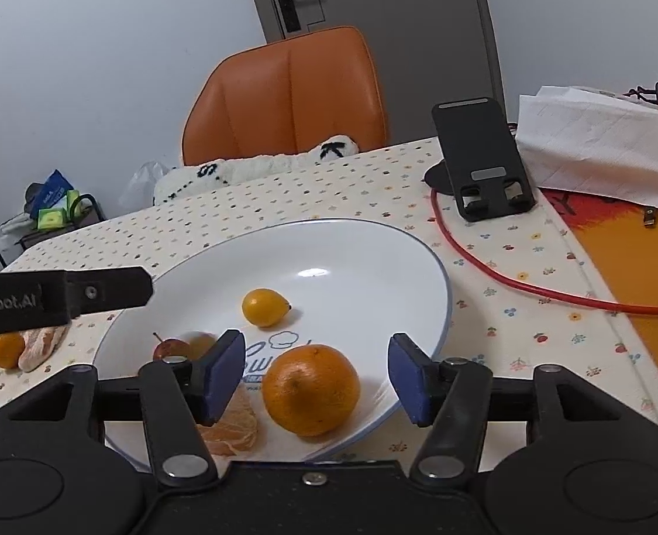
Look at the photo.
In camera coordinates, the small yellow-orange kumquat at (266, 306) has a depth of 26.6 cm.
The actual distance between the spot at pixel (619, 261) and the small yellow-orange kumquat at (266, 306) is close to 23.3 cm.
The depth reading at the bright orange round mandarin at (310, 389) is 17.8 cm.
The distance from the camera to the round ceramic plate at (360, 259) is 28.1 cm.
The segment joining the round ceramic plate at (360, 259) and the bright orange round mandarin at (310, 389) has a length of 12.0 cm.
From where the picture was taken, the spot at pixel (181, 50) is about 153.0 cm away.
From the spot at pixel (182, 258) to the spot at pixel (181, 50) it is 148.2 cm.
